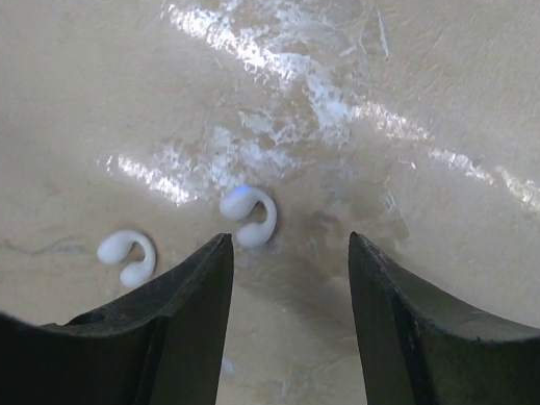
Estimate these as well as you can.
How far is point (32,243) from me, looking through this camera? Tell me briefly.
21.7cm or so.
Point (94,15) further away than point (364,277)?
Yes
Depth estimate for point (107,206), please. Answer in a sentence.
It's about 20.6cm away.
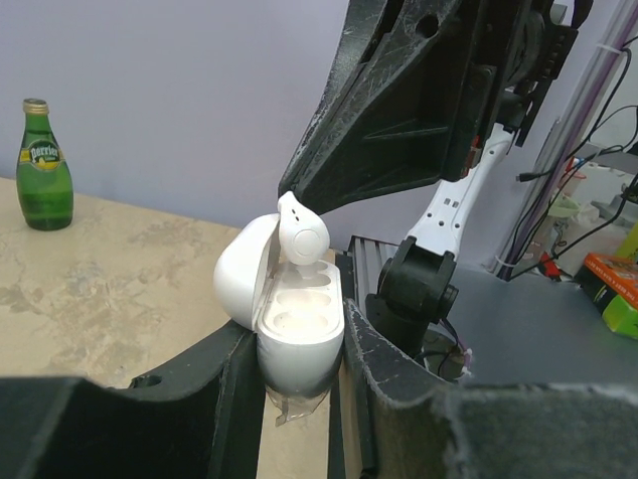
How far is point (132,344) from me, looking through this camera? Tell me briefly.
44.4cm or so.
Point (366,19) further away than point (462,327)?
No
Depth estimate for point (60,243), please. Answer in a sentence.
It's about 57.8cm away.
